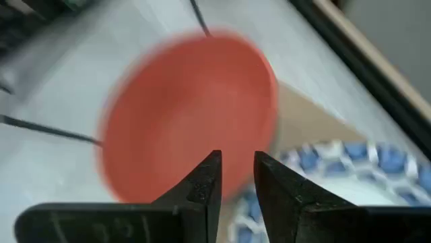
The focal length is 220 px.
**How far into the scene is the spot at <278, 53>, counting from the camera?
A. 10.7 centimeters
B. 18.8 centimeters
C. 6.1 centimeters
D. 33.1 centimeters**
D

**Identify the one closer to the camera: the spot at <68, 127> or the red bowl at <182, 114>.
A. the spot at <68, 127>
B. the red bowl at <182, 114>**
B

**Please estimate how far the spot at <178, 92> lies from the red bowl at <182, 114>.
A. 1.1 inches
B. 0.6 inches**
A

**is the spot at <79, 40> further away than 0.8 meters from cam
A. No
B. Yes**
A

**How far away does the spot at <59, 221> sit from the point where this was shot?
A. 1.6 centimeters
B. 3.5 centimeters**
B

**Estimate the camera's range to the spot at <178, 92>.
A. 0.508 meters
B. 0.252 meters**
B

